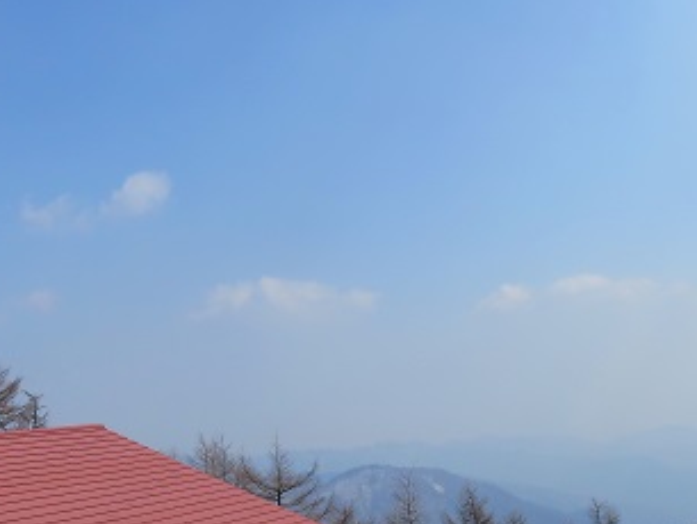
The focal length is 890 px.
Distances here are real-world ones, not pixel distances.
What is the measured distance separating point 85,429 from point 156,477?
2370 millimetres

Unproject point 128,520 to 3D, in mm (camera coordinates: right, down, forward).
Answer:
(-3550, 4215, 14381)

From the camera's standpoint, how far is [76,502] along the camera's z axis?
14.5 metres

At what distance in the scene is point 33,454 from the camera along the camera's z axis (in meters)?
15.9

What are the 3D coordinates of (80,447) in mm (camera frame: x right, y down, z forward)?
(-5107, 3588, 17129)

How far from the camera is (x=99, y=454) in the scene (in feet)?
56.2

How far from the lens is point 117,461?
1707 centimetres

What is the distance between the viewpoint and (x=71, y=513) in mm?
13986

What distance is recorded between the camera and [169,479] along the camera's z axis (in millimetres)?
16852

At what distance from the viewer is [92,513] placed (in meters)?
14.2

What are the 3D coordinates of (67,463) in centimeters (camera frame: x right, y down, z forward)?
(-504, 366, 1609)

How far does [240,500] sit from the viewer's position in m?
16.8

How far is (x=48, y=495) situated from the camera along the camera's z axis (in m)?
14.3
